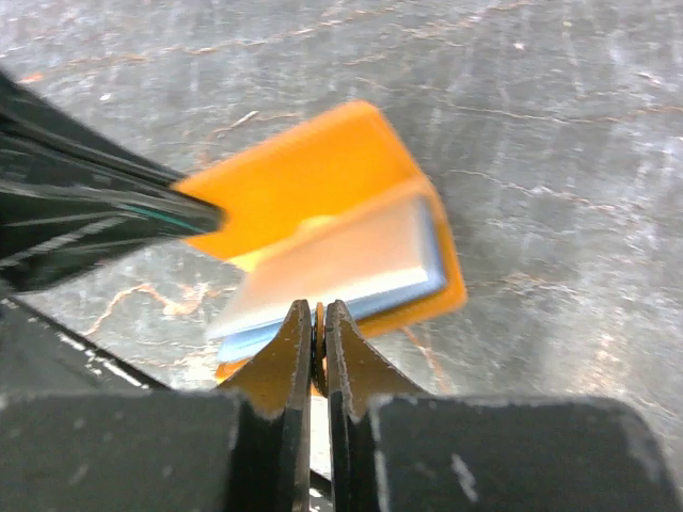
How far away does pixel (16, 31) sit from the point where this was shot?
About 36.7 centimetres.
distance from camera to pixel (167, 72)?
About 29.5 centimetres.
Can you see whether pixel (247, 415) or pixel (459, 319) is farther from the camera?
Pixel (459, 319).
